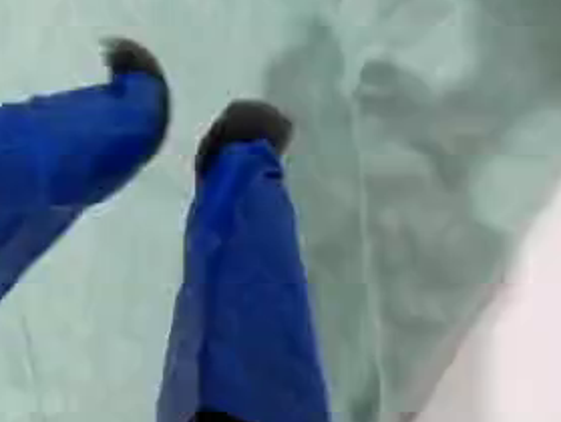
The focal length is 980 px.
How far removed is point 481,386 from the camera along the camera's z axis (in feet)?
0.803

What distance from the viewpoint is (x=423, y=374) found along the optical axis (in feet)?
0.818

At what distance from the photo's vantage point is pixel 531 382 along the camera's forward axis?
0.239 metres

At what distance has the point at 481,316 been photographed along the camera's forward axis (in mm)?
244

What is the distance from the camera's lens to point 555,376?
0.777 feet

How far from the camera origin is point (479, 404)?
245mm

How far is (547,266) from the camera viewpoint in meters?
0.238

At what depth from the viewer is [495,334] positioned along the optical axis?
24.3 cm
